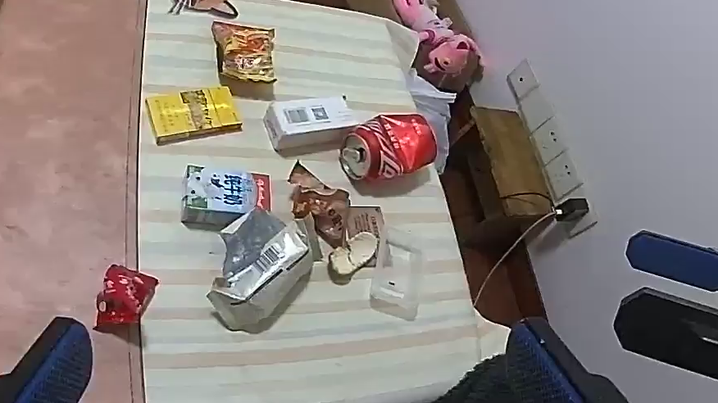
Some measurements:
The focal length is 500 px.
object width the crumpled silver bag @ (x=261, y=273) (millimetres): 74
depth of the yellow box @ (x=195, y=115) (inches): 21.5
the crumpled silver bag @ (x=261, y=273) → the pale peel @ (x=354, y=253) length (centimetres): 12.7
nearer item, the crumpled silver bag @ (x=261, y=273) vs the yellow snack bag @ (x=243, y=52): crumpled silver bag
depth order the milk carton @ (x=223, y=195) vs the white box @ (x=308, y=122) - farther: white box
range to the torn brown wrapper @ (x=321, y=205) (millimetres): 516
